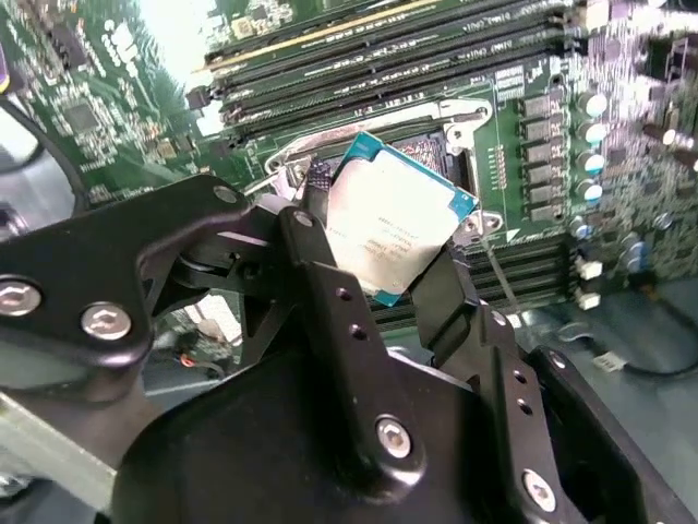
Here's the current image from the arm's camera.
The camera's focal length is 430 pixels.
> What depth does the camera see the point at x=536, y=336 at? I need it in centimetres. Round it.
It's about 24 cm away.
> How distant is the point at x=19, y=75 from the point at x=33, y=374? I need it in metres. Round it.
About 0.18 m, straight-line.
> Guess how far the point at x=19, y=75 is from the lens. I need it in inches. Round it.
About 7 in from the camera.
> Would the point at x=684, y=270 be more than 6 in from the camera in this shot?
yes
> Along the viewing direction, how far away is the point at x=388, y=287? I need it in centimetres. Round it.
Maybe 16 cm.
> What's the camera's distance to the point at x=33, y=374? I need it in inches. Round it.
The depth is 2 in.
